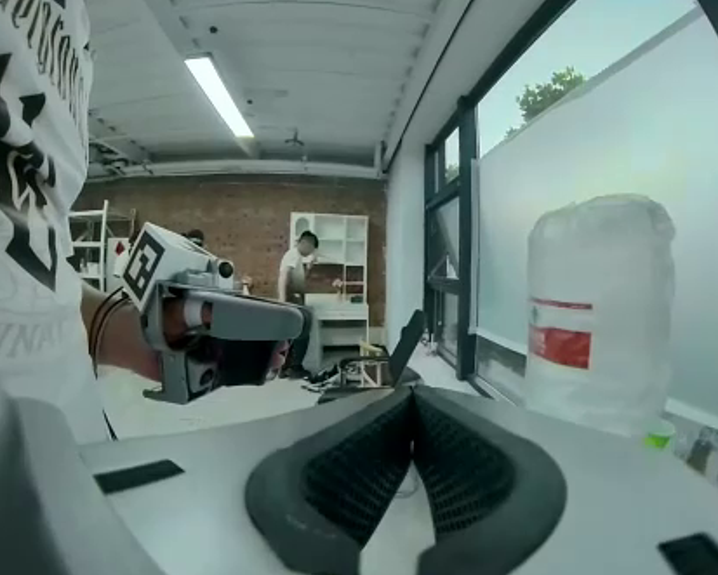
Measure how far the spot at pixel x=593, y=186 and the red label at pixel x=562, y=348 are from each other. Answer: roughly 85.7 centimetres
From where the camera sits, does the spot at pixel x=447, y=148 lie nearer than the red label at pixel x=562, y=348? Answer: nope
What's the camera's distance to the spot at pixel x=565, y=106? Answer: roughly 76.8 centimetres
Tell me how far into the scene the spot at pixel x=532, y=82 sits, measured from the camera. Answer: roughly 95.9 centimetres
If I'm looking through this camera, how far away is the spot at pixel x=593, y=186? Answer: roughly 71.0 centimetres
What's the z-distance of the spot at pixel x=385, y=77 from the camera? Answer: roughly 184.8 centimetres
